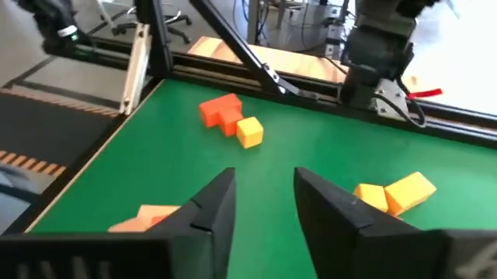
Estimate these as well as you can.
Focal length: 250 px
Which direction, up or down in its own view, must the hand go to point right at the pale orange block at pixel (x=133, y=225)?
=> Should be down.
How far off are the gripper fingertips from the orange-yellow block at pixel (x=411, y=190)?
=> 26.9 centimetres in a straight line.
Should the hand be moved left or right to match up with the pale orange block at pixel (x=133, y=225)?
=> My answer: left.
Still short of the pale orange block at pixel (x=133, y=225) after the jaws advance 20 centimetres straight ahead? Reply YES or NO.
=> NO
